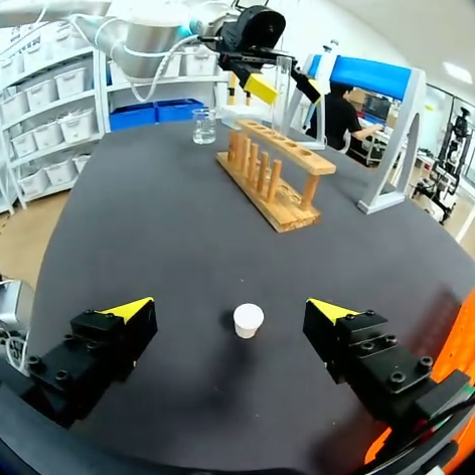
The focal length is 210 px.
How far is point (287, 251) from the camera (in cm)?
23.2
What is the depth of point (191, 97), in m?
2.06
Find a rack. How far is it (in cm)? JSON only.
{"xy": [273, 177], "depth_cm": 25.4}
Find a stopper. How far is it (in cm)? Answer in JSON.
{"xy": [248, 318], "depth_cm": 14.1}
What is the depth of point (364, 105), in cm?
169.8
